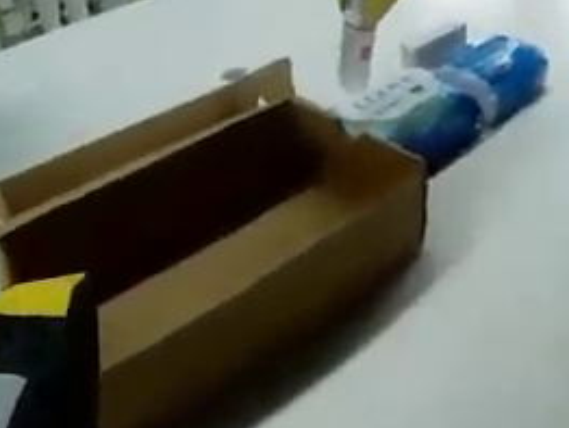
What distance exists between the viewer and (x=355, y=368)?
0.991ft

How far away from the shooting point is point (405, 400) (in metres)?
0.277

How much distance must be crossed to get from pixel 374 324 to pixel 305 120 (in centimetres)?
18.7

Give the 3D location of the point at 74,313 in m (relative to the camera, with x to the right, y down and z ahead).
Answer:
(-0.050, 0.027, 0.101)

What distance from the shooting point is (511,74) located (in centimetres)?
46.3

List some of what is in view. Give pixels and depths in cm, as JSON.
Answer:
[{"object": "brown shoe box", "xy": [205, 229], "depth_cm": 40.6}, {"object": "white table", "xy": [500, 296], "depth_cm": 31.9}, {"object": "bottle", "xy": [350, 57], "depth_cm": 45.3}, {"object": "packet", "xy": [470, 90], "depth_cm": 43.5}]

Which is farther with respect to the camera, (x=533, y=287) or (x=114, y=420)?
(x=533, y=287)

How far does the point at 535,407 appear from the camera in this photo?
0.249 m

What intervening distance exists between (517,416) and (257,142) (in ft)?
0.988

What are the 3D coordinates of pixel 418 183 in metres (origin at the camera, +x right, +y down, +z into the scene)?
(0.092, -0.019, 0.309)

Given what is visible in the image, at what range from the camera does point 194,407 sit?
27.9 cm

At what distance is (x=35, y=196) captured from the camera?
0.443 m

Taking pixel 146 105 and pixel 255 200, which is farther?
pixel 146 105

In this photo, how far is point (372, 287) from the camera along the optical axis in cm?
33.8

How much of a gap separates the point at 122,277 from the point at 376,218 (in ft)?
0.719

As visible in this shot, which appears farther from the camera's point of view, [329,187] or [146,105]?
[146,105]

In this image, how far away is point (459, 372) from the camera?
0.283m

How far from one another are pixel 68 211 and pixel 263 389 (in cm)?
18.8
